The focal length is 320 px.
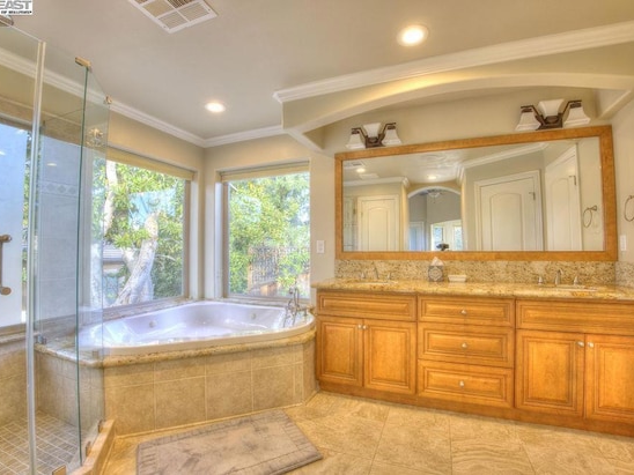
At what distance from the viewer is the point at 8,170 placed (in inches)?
84.1

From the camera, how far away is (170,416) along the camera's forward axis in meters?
2.04

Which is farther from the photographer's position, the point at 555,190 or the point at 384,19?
the point at 555,190

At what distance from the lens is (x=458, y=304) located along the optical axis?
2.20m

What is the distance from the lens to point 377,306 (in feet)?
7.91

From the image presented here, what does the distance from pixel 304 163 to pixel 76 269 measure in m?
2.21

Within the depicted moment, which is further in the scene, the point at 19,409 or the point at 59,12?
the point at 19,409

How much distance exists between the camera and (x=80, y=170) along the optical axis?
184 cm

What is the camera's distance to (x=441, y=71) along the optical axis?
2.13 metres

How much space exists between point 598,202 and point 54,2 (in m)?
3.64

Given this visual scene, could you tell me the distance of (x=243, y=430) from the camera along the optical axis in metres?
2.02

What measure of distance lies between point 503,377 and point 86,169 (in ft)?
9.82

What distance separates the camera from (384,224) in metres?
2.96

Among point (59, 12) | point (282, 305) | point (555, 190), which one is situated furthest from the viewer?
point (282, 305)

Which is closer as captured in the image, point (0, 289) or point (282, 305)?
point (0, 289)

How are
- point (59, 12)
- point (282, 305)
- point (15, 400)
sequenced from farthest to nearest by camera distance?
1. point (282, 305)
2. point (15, 400)
3. point (59, 12)

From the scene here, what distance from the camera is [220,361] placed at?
2.15 m

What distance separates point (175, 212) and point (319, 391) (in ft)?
8.06

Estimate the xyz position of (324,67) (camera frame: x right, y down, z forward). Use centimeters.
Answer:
(5, -119, 221)

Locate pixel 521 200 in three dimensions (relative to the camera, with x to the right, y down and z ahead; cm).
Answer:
(164, -30, 255)

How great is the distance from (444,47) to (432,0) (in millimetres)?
435

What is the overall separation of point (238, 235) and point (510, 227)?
2763 millimetres

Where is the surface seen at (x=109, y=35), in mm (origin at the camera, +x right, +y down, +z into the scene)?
(-1250, -1218, 1898)
